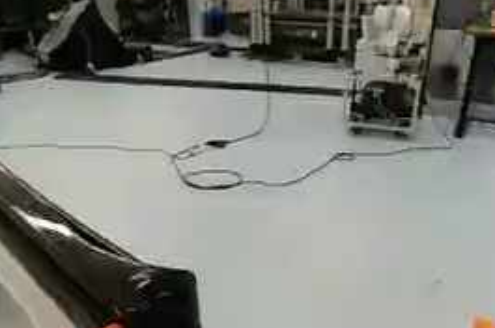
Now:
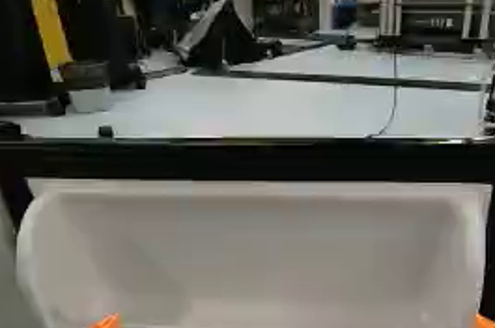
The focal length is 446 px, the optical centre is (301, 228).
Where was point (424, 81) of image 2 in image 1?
[294, 86]
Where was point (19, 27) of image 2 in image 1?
out of view
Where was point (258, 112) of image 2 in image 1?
[133, 116]
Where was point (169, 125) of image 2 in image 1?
[33, 131]
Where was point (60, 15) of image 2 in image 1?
out of view
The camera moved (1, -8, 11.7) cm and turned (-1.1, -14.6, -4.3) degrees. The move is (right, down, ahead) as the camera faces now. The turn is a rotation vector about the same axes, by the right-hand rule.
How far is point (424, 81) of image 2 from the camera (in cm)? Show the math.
In image 1: (294, 86)
Lens distortion: small
With the camera's turn undone = (294, 86) rotated by (1.1, 14.6, 4.3) degrees = (422, 76)
Shift in y = 76 - 81 = -5 px, too small to triangulate
Depth by eye ≈ 428.4 cm
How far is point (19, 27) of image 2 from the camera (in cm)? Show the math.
In image 1: out of view, so can't triangulate
Depth by eye ≈ 346.2 cm
